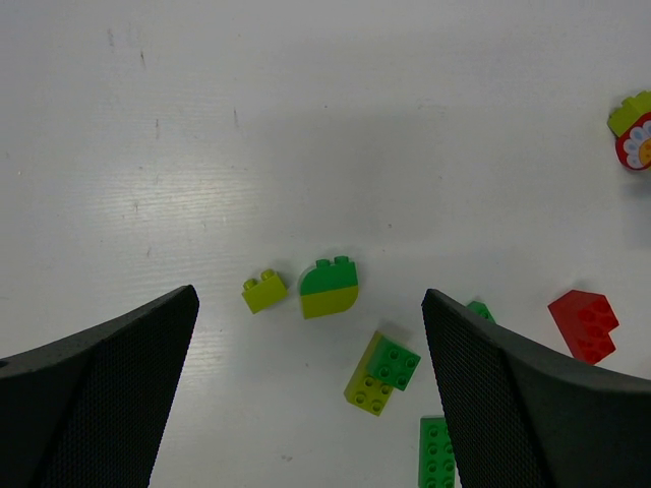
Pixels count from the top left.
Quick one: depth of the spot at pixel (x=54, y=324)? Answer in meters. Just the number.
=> 0.318
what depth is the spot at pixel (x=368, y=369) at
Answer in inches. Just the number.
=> 12.9
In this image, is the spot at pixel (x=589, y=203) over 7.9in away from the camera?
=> yes
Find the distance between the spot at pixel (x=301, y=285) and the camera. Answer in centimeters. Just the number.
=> 31.6
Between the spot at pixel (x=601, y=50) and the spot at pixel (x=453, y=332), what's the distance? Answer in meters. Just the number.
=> 0.412
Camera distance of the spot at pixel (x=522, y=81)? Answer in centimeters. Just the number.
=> 37.0
